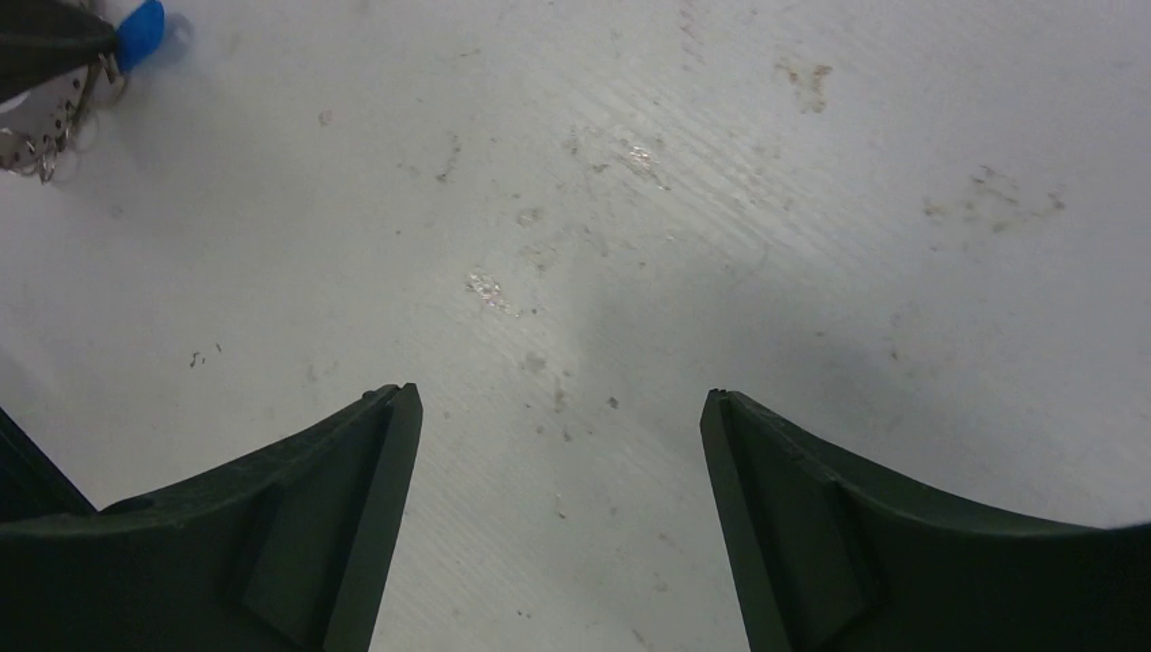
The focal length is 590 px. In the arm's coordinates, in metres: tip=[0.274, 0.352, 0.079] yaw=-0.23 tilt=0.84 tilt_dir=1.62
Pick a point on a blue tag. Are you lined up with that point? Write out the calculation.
Blue tag: at (141, 27)
Going straight down, the gripper lands at: (618, 360)
Gap right in the image ≈ -0.214 m
Gap up in the image ≈ 0.140 m
Image right, in the arm's axes = (cos(yaw), sin(yaw)) = (cos(-0.23), sin(-0.23)) = (0.974, -0.228)
Image up, in the arm's axes = (-sin(yaw), cos(yaw)) = (0.228, 0.974)
Move = gap right × image right + gap up × image up = -0.214 × (0.974, -0.228) + 0.140 × (0.228, 0.974) = (-0.177, 0.185) m
New position = tip + move = (0.274, 0.352) + (-0.177, 0.185) = (0.097, 0.537) m
Length of the move = √((-0.177)² + 0.185²) = 0.256 m
Lined up (within 0.02 m)? 0.256 ≥ 0.02, so no
